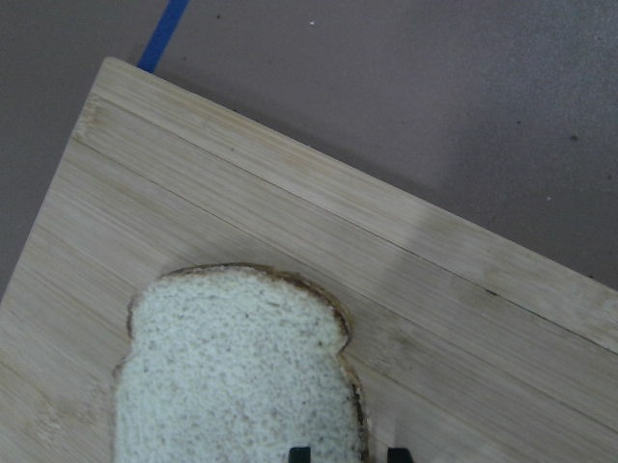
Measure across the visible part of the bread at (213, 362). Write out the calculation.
Physical size ~ 9.3 cm
Edge pixels: (122, 362), (349, 362)
Size in pixels = 349 - 122 = 227 px
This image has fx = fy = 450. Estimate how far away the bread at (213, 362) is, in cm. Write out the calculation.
Distance from the camera = focal length * physical size / size in pixels = 450 * 9.3 / 227 = 18.4 cm
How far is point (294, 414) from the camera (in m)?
0.16
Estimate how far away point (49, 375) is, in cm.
21.1
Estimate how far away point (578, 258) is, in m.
0.17
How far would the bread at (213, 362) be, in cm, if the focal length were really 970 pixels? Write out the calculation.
Distance from the camera = focal length * physical size / size in pixels = 970 * 9.3 / 227 = 39.7 cm
